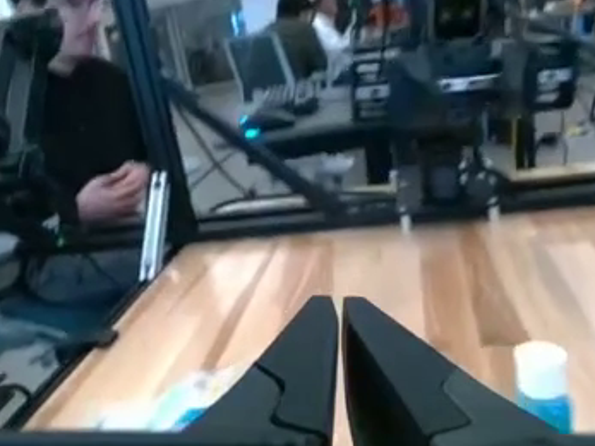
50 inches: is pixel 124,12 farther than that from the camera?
no

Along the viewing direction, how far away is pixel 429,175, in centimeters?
It's about 71 centimeters away.

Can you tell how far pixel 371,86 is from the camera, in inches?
It's roughly 19 inches from the lens.

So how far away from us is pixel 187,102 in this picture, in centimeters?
Maybe 71 centimeters.

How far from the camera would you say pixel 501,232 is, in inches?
Roughly 26 inches.

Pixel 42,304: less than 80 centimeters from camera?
no

